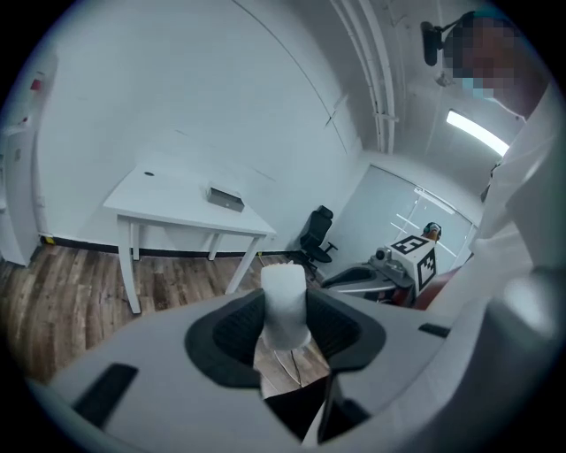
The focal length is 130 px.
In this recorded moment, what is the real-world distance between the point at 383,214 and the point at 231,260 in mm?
2575

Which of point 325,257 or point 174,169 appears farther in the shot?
point 325,257

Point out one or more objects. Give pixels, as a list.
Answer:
- box [225,198]

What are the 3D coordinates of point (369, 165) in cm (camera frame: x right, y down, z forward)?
(167.3, -121.6, 225.1)

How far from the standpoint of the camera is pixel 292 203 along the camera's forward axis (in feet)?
6.091

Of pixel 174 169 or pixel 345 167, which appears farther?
pixel 345 167

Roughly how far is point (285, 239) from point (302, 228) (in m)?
0.399

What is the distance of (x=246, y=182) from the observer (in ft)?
3.940

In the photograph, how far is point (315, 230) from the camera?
2463 millimetres

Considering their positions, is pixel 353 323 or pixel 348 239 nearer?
pixel 353 323

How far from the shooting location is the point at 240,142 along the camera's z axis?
947 millimetres

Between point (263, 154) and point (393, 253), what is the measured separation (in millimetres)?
1258

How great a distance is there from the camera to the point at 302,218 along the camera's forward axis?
7.398ft

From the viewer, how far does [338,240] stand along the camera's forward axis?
2540 millimetres

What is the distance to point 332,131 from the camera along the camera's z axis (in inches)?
59.89

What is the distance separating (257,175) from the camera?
1.241m

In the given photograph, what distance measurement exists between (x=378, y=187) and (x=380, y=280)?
8.810ft

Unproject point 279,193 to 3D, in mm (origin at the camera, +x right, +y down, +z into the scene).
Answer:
(-59, -397, 1577)
